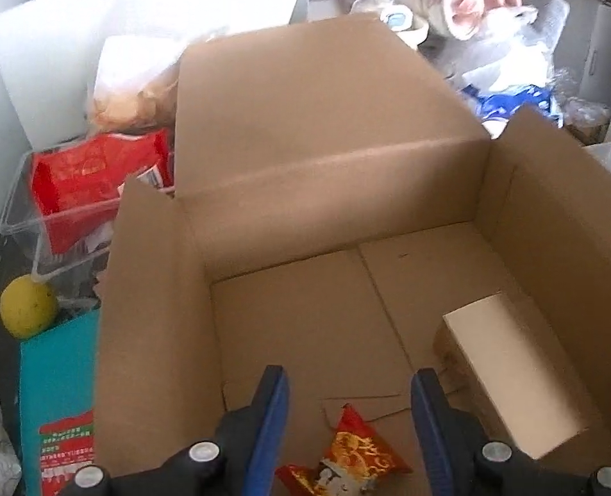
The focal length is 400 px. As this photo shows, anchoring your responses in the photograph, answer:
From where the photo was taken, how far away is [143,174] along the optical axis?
0.323 m

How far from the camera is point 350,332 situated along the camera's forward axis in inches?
10.12

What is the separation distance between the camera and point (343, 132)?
266mm

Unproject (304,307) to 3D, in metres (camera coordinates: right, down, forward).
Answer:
(-0.001, 0.042, 0.275)

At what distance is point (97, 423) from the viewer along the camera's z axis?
10.9cm

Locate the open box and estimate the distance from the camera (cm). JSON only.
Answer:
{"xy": [349, 200], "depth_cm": 27.6}

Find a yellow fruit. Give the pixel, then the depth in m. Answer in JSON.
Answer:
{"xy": [28, 305], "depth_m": 0.273}

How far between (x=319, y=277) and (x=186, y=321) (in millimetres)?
117

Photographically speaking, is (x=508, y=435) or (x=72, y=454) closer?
(x=508, y=435)

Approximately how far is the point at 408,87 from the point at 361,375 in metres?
0.229

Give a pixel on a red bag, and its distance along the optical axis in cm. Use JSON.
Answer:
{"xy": [91, 182], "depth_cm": 31.4}

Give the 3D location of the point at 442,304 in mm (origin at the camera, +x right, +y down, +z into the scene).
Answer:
(97, 39, 265)

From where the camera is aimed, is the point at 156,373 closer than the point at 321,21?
Yes

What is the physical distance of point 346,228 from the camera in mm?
294

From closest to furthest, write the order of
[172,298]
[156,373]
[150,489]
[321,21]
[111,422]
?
[150,489], [111,422], [156,373], [172,298], [321,21]

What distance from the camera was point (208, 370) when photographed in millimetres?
215

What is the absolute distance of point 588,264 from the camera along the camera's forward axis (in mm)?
194

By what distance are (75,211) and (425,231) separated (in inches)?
11.22

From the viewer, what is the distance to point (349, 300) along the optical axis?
27.5 centimetres

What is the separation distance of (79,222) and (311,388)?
0.230 metres

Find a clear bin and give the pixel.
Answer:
(28, 227)
